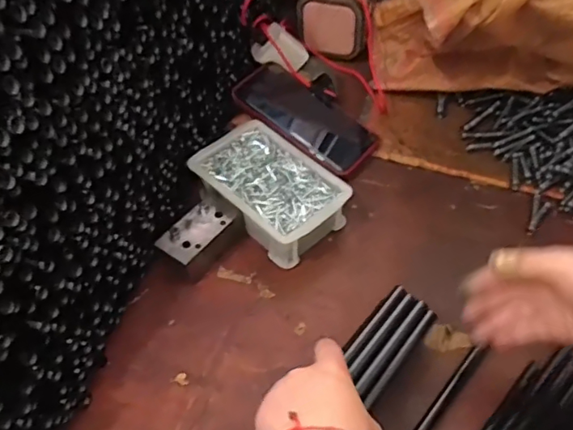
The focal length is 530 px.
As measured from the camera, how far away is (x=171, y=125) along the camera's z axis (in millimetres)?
541

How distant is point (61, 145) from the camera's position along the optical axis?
0.416 meters

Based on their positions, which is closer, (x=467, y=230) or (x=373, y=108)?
(x=467, y=230)

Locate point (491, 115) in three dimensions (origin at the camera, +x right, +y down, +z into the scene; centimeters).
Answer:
(25.5, -12.1, 64.9)

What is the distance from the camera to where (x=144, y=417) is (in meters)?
0.440

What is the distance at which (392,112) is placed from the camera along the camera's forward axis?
2.174ft

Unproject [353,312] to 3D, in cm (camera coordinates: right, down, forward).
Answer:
(6.6, 9.6, 50.0)

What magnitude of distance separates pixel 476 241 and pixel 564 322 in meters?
0.177

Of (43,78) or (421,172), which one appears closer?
(43,78)

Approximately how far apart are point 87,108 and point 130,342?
0.200 metres

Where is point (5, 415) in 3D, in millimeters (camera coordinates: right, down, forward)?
(-194, 141, 377)

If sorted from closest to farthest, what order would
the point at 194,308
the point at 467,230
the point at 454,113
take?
1. the point at 194,308
2. the point at 467,230
3. the point at 454,113

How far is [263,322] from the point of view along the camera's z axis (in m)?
0.494

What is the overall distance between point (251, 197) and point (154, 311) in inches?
5.59

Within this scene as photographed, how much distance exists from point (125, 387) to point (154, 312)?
0.245ft

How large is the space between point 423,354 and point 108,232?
293 millimetres

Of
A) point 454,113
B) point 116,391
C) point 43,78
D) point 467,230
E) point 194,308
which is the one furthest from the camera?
point 454,113

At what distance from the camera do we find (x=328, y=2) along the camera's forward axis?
0.683m

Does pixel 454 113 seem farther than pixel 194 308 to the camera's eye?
Yes

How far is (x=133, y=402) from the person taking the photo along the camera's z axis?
0.448 m

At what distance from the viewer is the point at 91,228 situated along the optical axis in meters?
0.446

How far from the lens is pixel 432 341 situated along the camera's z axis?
483 mm

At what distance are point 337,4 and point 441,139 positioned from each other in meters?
0.209
